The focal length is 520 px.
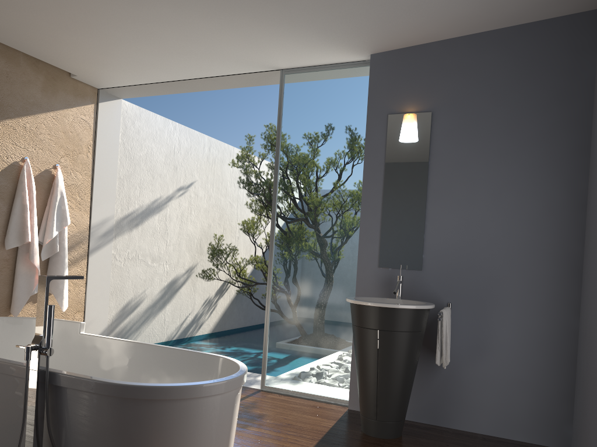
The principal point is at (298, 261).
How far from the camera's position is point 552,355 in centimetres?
372

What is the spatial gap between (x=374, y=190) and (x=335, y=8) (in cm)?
142

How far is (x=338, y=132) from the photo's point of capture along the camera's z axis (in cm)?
457

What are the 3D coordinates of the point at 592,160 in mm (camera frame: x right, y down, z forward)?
(2002, -687, 3517)

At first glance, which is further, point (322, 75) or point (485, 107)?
point (322, 75)

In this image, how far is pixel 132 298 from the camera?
6.44m

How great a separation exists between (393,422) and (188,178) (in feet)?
16.0

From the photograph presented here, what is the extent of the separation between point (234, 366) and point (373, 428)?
1338 millimetres

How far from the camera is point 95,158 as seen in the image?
5767mm

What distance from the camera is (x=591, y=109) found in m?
3.66

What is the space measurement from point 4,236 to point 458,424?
14.3 feet

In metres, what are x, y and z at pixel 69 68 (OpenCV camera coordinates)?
(-2.28, -1.92, 5.13)

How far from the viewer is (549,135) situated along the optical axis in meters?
3.77

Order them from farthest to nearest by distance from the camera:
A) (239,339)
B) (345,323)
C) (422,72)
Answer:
(239,339) > (345,323) > (422,72)

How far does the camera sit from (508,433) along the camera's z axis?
12.6 ft

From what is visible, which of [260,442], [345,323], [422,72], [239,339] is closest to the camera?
[260,442]

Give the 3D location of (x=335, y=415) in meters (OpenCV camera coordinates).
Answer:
(0.30, 1.25, 4.14)

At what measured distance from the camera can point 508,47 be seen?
3.89 meters

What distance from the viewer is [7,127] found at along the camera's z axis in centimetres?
480

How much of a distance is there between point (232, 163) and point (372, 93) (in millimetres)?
3945

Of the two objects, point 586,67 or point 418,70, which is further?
point 418,70

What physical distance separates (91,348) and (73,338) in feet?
0.59

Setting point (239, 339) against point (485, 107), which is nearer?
point (485, 107)
